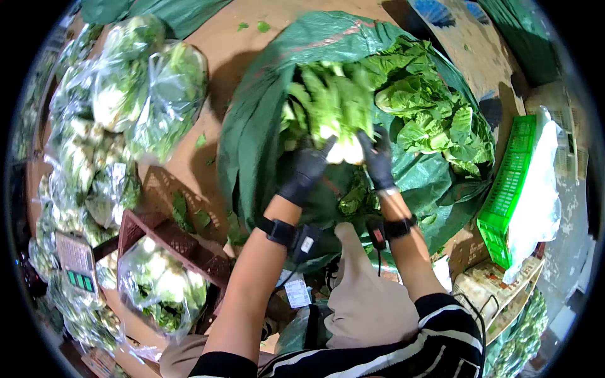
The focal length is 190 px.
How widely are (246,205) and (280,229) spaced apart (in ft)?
0.335

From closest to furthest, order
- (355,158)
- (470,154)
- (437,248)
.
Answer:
(355,158) < (470,154) < (437,248)

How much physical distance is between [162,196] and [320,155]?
587 millimetres

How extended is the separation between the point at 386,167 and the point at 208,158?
49.3cm

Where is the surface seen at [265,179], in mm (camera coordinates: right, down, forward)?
(-76, -21, 368)

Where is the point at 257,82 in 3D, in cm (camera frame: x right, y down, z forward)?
(-9.5, -21.3, 33.5)

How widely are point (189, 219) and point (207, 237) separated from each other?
9.0 cm

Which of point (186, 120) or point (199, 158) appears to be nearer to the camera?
point (186, 120)

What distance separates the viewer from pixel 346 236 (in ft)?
1.169

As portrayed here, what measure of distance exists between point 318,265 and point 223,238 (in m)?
0.328

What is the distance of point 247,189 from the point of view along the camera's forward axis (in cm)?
34.8

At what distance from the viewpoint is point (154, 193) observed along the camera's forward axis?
544mm

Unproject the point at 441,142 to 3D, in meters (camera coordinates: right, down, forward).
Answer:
(0.419, -0.145, 0.478)

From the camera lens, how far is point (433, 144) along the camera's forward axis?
0.489 metres

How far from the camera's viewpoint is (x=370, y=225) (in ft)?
1.192

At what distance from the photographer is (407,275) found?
313 millimetres

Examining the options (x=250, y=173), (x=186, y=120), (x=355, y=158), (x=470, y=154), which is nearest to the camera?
(x=250, y=173)

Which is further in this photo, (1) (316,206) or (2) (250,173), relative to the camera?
(1) (316,206)

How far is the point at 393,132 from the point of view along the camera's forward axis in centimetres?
54.5

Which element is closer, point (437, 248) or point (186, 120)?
point (186, 120)

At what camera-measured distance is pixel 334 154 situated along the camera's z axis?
0.386m

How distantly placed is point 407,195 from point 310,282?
455mm

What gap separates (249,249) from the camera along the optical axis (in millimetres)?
284
